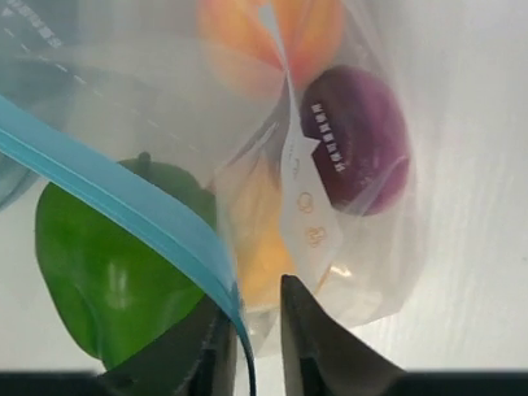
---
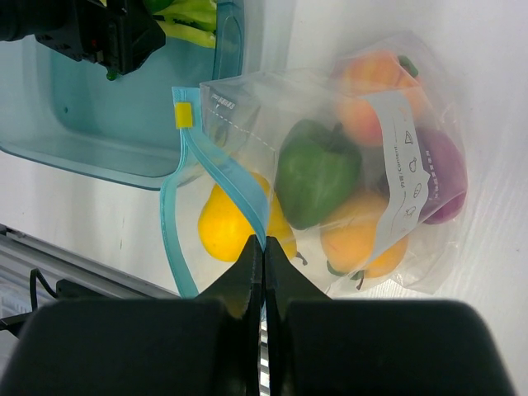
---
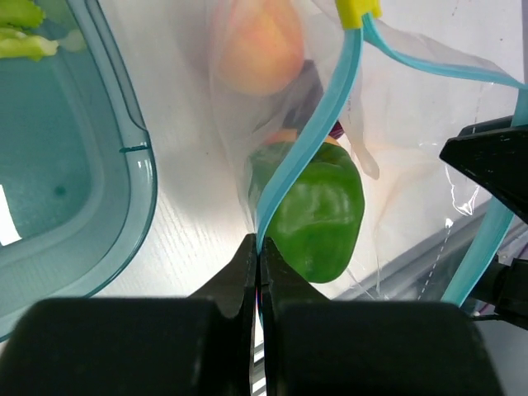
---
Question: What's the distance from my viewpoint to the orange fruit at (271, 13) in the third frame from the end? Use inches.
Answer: I'd estimate 11.9 in.

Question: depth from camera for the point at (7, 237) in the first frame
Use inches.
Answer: It's 14.7 in away.

